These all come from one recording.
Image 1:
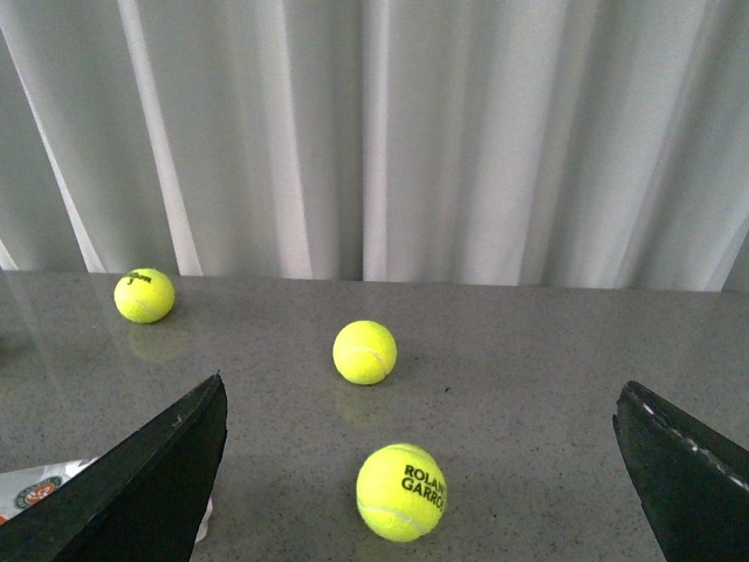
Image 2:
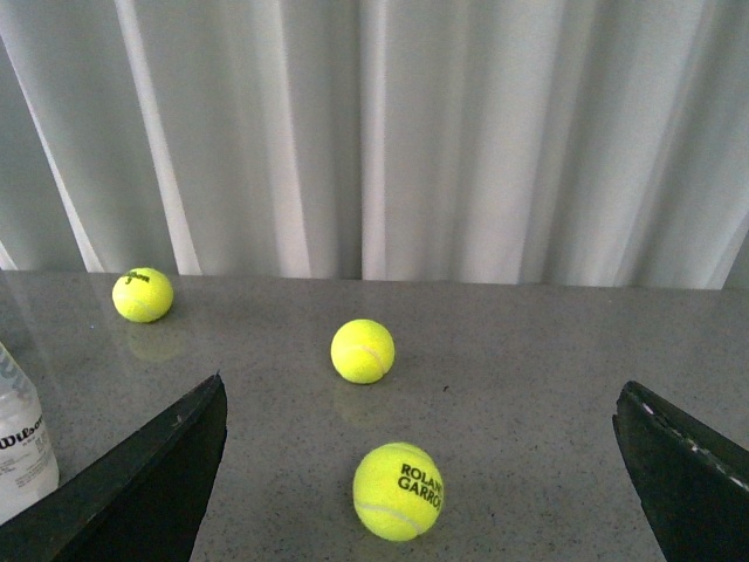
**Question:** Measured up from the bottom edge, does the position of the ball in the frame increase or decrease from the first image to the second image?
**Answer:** decrease

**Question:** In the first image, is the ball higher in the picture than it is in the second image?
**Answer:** yes

